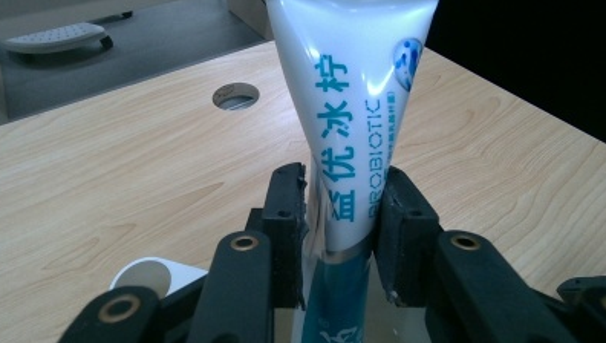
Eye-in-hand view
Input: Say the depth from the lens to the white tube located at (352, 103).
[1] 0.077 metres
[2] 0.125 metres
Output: 1
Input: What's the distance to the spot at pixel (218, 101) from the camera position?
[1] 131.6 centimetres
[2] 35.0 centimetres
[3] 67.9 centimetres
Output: 2
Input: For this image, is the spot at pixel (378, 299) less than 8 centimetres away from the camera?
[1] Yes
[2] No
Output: 2
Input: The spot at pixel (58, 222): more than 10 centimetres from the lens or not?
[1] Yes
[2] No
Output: 1
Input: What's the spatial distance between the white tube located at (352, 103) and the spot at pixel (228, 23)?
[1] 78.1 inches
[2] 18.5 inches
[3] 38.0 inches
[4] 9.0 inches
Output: 1
